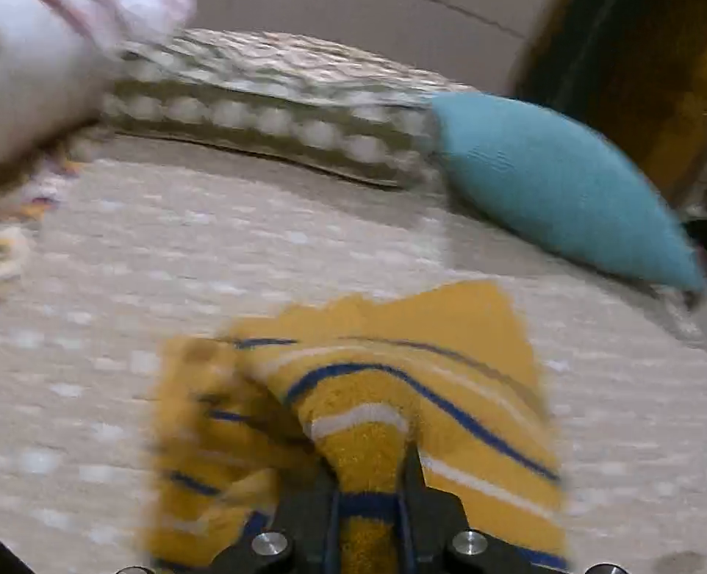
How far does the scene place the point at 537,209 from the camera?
51.5cm

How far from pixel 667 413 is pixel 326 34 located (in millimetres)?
1984

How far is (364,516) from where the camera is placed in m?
0.099

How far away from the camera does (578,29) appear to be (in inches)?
96.83

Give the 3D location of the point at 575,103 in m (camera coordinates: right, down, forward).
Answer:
(1.586, -1.384, 2.831)

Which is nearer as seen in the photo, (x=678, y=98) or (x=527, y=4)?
(x=527, y=4)

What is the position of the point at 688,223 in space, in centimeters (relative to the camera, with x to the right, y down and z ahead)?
(181.0, -40.3, 196.2)

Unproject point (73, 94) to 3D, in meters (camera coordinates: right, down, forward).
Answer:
(-0.327, -0.235, 0.424)

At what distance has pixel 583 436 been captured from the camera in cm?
33.4

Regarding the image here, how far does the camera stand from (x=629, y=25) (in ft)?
7.750

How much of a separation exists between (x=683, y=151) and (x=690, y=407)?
2.487 metres

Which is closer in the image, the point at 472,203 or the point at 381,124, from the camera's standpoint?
the point at 381,124

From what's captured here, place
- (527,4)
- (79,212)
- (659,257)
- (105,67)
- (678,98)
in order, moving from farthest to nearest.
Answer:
1. (678,98)
2. (527,4)
3. (659,257)
4. (105,67)
5. (79,212)

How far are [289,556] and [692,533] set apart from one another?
1.344 feet

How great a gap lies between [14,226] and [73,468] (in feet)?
0.872

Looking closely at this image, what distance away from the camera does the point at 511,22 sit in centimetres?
177.3

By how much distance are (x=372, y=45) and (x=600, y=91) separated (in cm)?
193.8

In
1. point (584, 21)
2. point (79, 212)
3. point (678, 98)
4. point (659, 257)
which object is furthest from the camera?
point (584, 21)

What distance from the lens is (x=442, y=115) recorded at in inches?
22.26

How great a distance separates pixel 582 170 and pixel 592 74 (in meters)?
2.924

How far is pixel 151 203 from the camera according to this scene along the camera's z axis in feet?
1.347

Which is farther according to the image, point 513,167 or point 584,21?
point 584,21

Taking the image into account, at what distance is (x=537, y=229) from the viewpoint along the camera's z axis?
0.536 meters
